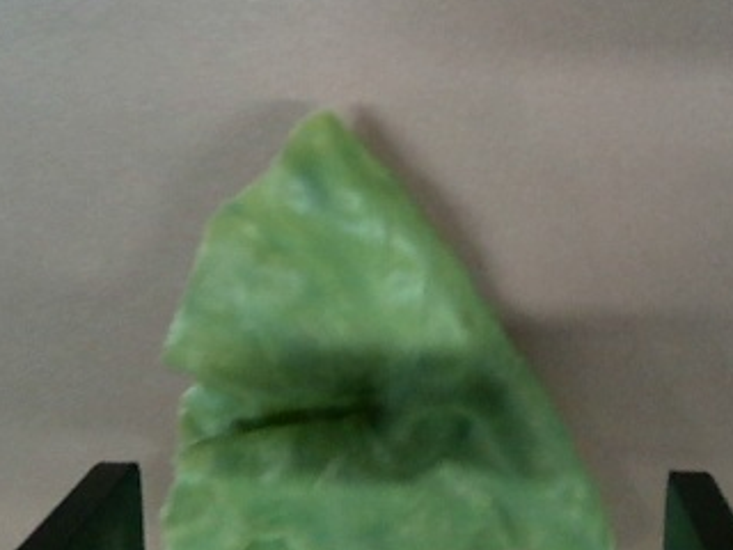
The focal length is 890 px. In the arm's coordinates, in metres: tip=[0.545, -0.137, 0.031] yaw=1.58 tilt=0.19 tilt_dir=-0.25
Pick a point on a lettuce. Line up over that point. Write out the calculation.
Lettuce: pixel (363, 409)
Where the gripper would land: (415, 455)
Error right in the image ≈ -0.011 m
Error up in the image ≈ 0.008 m
Image right, in the arm's axes = (cos(yaw), sin(yaw)) = (cos(1.58), sin(1.58)) = (-0.009, 1.000)
Image up, in the arm's axes = (-sin(yaw), cos(yaw)) = (-1.000, -0.009)
Move = error right · image right + error up · image up = -0.011 · (-0.009, 1.000) + 0.008 · (-1.000, -0.009) = (-0.008, -0.011) m
New position = tip + move = (0.545, -0.137) + (-0.008, -0.011) = (0.537, -0.148) m
Length of the move = √((-0.008)² + (-0.011)²) = 0.014 m
Lined up before moving (within 0.02 m)? 0.014 < 0.02, so yes
